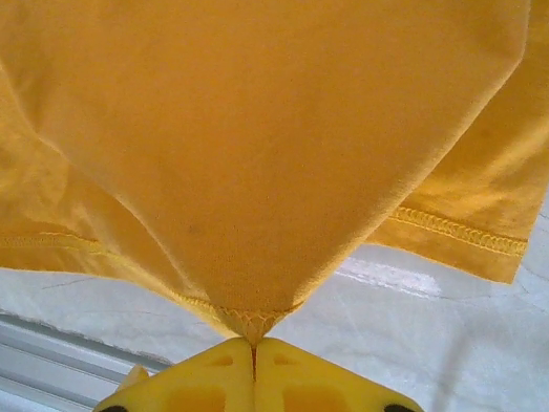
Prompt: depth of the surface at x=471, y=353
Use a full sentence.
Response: The camera sees the surface at x=471, y=353 at a depth of 223 mm.

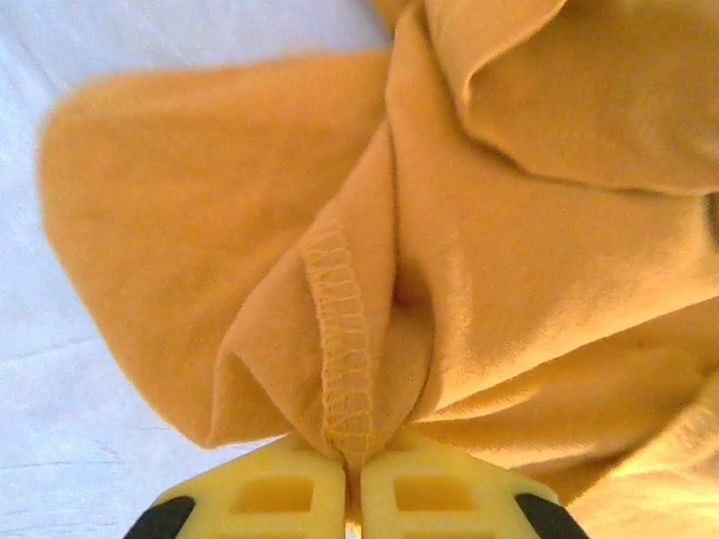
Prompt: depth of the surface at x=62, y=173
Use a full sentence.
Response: The camera sees the surface at x=62, y=173 at a depth of 146 mm.

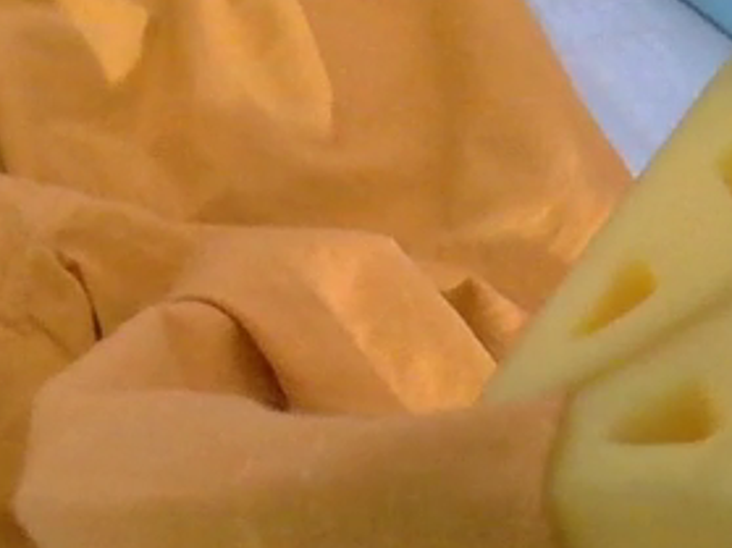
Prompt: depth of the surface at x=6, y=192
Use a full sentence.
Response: The camera sees the surface at x=6, y=192 at a depth of 225 mm.

